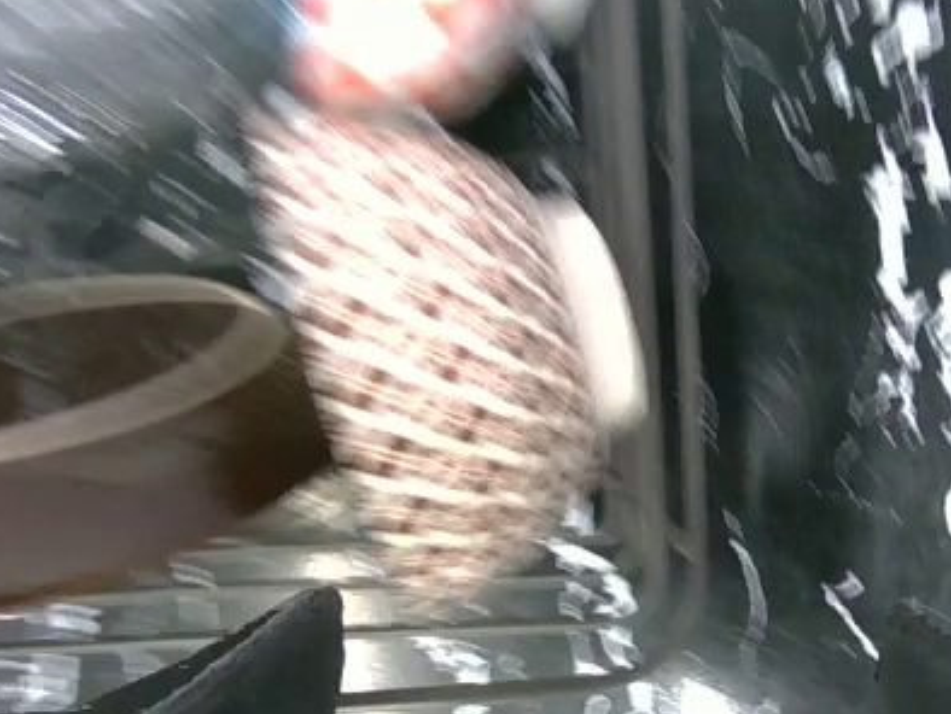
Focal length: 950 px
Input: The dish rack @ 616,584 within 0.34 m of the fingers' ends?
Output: yes
